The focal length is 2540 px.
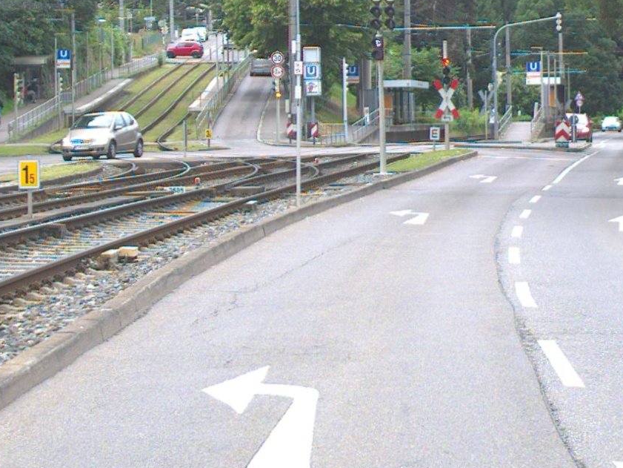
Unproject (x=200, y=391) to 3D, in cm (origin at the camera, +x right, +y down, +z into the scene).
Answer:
(-60, 85, 1384)

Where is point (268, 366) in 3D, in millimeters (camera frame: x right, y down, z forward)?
(-257, 782, 15193)

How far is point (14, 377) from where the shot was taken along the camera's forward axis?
44.2ft

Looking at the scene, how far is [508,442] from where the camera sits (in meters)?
11.7

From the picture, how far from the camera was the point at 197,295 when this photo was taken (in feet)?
68.1

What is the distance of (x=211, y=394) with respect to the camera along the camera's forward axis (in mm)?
13666

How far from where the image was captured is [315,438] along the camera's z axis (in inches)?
466

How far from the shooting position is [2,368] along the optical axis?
14.2 m

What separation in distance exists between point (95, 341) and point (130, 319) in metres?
1.92

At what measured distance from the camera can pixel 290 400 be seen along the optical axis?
43.7 feet

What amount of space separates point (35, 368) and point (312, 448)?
291 centimetres

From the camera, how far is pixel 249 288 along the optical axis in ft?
71.1

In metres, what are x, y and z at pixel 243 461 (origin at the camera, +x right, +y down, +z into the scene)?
(-0.29, 0.97, 10.98)

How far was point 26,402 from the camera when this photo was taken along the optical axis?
13048 mm

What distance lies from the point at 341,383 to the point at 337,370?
713mm
